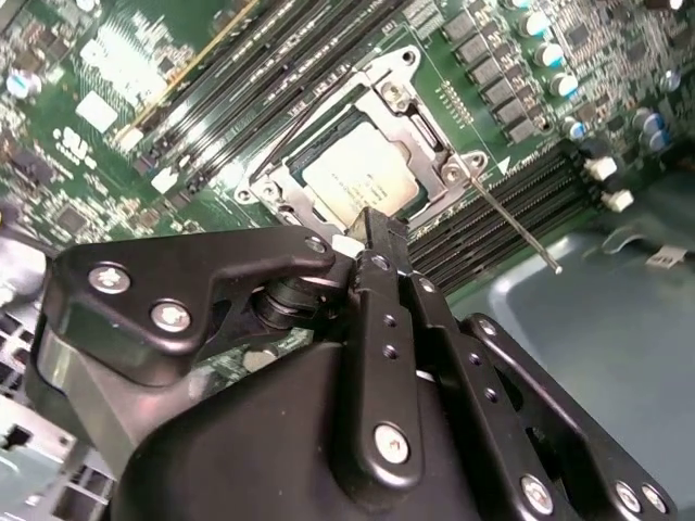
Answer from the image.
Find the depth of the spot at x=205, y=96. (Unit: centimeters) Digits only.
17.7
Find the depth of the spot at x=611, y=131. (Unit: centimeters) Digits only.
19.2
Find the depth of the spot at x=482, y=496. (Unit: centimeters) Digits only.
6.9
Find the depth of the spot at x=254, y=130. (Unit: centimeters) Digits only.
18.5
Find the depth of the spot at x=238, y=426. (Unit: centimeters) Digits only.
6.3
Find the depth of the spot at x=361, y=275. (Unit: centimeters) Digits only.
11.1
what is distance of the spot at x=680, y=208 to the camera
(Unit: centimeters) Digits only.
18.7
